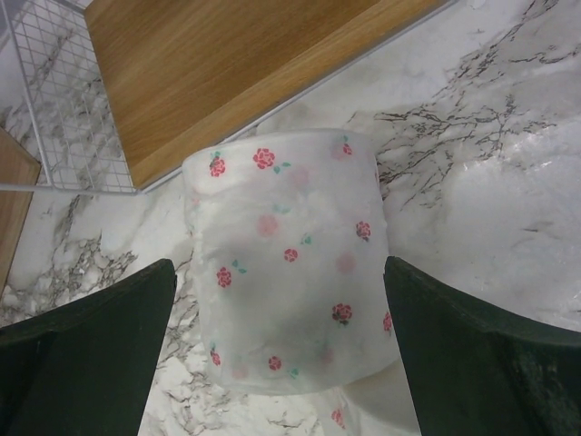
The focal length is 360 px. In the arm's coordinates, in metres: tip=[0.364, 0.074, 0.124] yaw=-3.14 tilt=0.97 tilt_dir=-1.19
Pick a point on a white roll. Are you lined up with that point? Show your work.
White roll: pixel (285, 218)
Spot straight below the gripper: (282, 266)
Error right in the picture ≈ 0.000 m
Error up in the picture ≈ 0.021 m
Picture right, in the arm's axes = (cos(yaw), sin(yaw)) = (cos(-3.14), sin(-3.14)) = (-1.000, -0.002)
Picture up, in the arm's axes = (-sin(yaw), cos(yaw)) = (0.002, -1.000)
Move = error right × picture right + error up × picture up = 0.000 × (-1.000, -0.002) + 0.021 × (0.002, -1.000) = (0.000, -0.021) m
Target = tip + move = (0.364, 0.074) + (0.000, -0.021) = (0.364, 0.053) m
Distance to move = √(0.000² + (-0.021)²) = 0.021 m
Lined up (within 0.02 m)? 0.021 ≥ 0.02, so no
